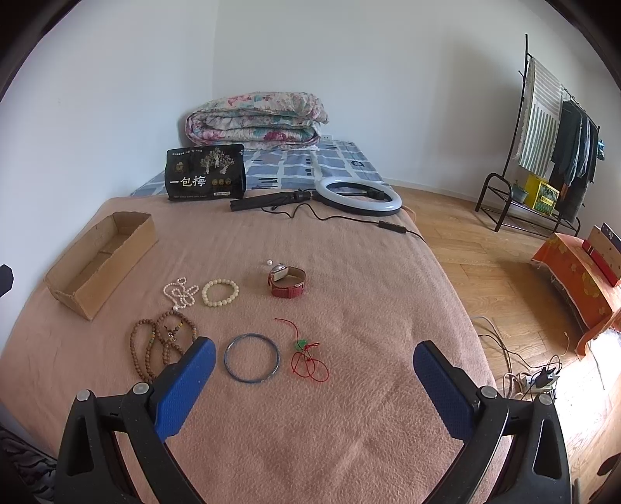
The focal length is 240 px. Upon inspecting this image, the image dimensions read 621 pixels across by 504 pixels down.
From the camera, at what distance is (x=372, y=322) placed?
33.6 centimetres

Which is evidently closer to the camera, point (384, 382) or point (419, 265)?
point (384, 382)

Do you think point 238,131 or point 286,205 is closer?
point 286,205

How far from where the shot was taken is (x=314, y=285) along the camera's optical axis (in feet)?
1.260

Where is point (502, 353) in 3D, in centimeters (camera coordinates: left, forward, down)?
(-70.0, 63.1, 30.9)

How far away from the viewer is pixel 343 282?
0.392 meters

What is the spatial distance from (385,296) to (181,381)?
13.62 inches

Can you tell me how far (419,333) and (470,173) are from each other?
6.547 ft

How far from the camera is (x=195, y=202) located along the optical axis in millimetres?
592

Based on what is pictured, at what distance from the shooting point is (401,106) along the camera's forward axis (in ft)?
4.373

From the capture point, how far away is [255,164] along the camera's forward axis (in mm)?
930

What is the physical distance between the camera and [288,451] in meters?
0.194

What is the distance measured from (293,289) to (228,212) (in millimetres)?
327

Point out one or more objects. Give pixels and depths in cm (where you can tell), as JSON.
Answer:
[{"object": "pinkish-brown fleece blanket", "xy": [311, 427], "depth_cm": 21.9}, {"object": "wooden plank floor", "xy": [594, 372]}]

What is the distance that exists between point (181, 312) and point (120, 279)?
0.570 ft

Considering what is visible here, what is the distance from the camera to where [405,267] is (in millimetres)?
434

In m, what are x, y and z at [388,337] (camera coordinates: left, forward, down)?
(-0.106, 0.315, 0.096)

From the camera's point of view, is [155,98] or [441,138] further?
[441,138]
